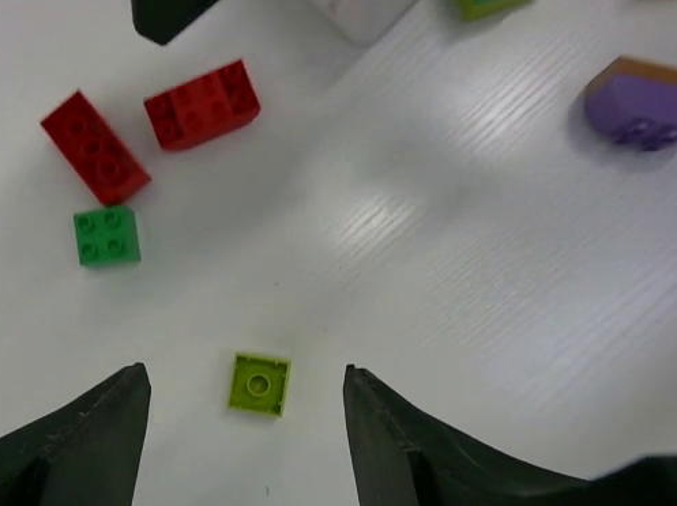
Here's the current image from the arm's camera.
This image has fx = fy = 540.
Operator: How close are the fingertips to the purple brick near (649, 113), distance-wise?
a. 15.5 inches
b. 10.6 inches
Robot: b
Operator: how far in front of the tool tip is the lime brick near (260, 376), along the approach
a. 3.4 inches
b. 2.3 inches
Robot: a
